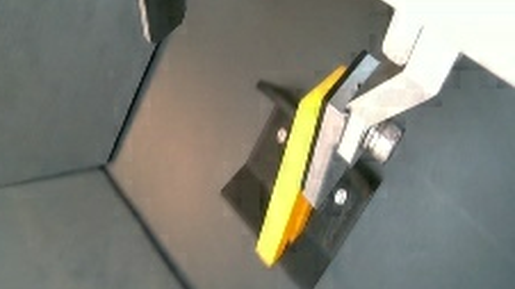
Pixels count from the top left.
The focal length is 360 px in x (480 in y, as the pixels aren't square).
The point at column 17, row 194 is 7.7 cm above the table.
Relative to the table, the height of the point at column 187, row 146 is 0.0 cm.
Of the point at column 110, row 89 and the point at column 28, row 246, the point at column 110, row 89 is lower.
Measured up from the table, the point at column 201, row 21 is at 0.0 cm.
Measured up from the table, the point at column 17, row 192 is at 7.6 cm.
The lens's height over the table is 37.2 cm.
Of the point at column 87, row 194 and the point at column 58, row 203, the point at column 58, row 203 is higher.
